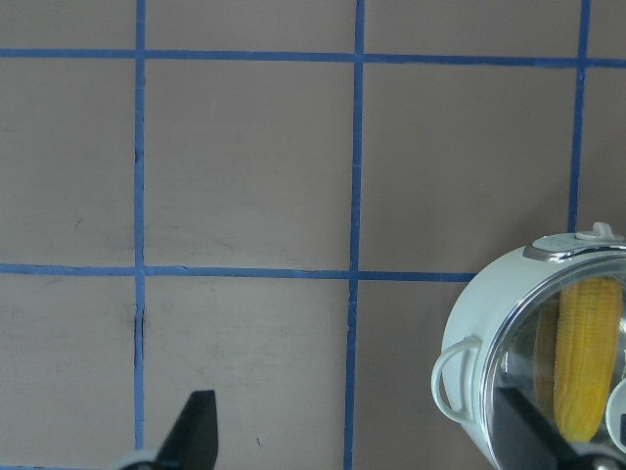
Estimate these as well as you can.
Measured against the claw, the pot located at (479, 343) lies right.
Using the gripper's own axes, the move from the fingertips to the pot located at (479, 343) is 5.0 inches right, 2.3 inches down and 8.7 inches forward.
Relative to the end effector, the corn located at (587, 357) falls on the right.
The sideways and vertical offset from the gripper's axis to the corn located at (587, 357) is 9.3 inches right and 3.2 inches down.
